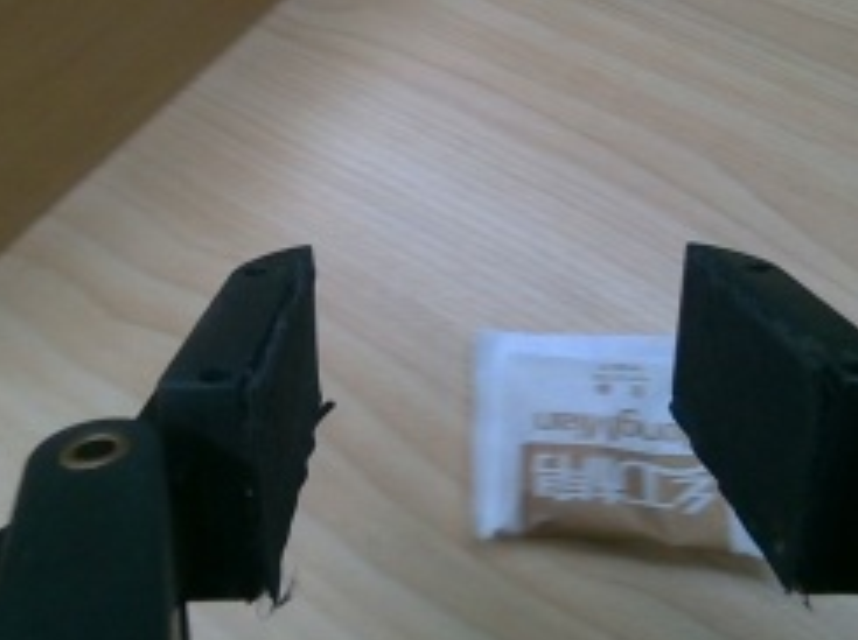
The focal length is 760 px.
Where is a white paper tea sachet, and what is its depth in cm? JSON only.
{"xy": [604, 459], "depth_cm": 16.8}
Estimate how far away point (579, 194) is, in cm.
21.0
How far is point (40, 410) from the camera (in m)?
0.20
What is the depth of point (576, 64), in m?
0.23
